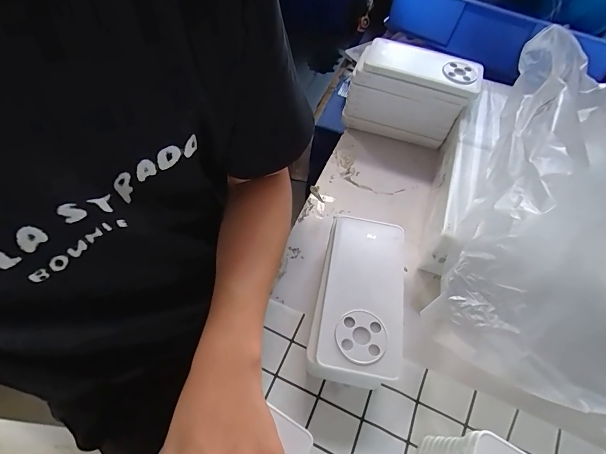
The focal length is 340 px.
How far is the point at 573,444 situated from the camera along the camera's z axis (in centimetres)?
34.3

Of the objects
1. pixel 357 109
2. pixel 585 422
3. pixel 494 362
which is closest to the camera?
pixel 494 362

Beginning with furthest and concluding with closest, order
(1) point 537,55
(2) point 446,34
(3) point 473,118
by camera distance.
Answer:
1. (2) point 446,34
2. (3) point 473,118
3. (1) point 537,55

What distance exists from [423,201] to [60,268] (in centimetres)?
43.6

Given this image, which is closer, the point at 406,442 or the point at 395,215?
the point at 406,442

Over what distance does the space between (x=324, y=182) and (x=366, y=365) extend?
27.6cm

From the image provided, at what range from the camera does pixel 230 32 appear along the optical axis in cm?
34.3

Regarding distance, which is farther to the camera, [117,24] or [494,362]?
[117,24]

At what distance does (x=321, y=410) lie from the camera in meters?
0.341

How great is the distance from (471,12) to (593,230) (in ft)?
1.542

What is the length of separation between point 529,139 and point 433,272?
177 millimetres

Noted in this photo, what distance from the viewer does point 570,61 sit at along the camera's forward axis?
0.382m

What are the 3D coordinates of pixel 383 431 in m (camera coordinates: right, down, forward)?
(0.078, 0.199, 0.333)

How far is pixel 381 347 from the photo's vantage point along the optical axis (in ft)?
1.039

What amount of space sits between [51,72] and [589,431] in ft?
2.160

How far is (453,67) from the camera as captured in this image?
1.658ft

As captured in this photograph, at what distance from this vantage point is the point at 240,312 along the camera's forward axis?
0.294 meters

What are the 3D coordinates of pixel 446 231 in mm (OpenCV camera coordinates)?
(160, 5, 383)

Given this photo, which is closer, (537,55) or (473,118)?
(537,55)

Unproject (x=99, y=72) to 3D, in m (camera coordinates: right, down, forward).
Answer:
(-0.223, -0.170, 0.376)

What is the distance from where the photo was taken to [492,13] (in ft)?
1.829

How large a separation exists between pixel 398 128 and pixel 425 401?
0.397 m

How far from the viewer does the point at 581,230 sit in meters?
0.300
